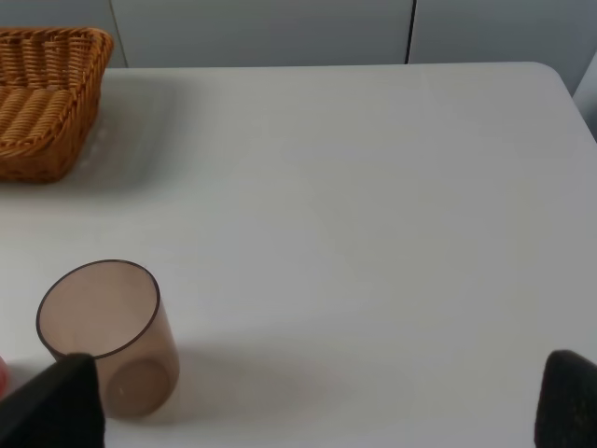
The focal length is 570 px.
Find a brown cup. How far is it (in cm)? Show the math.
Location: (107, 335)
Opposite edges: (65, 275), (172, 392)
Apparent size = √((172 − 65)² + (392 − 275)²) = 159 px
Physical size ≈ 10.6 cm
Distance from the camera = focal length × physical size / apparent size = 570 × 10.6 / 159 = 38.0 cm
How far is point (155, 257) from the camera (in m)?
0.467
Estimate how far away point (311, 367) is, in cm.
40.2
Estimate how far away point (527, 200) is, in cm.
51.1
